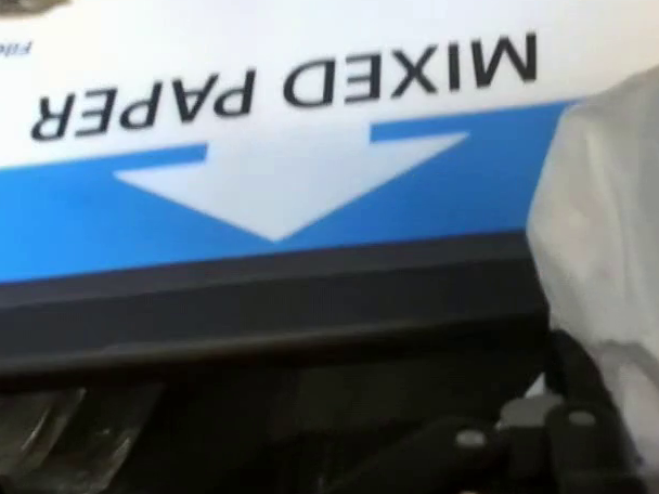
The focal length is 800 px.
> I want to know how far the blue-and-white label panel at (319, 98) is from the camera.
0.218 meters
> Does the surface at (622, 456) or the surface at (393, 387) sit farther from the camera?
The surface at (393, 387)
> I want to know how far the surface at (249, 65) is from the camera.
0.231 meters
> Which one is closer to the lens, the surface at (651, 288) or the surface at (357, 69), in this image?
The surface at (651, 288)
> Kindly provide the distance between the blue-and-white label panel at (319, 98) and the surface at (622, 456).
0.136 meters
> How far away from the viewer does the surface at (306, 122) sit?
0.215 meters
> Based on this photo, what's the distance between the surface at (306, 122) and the surface at (84, 193)?
0.061 meters
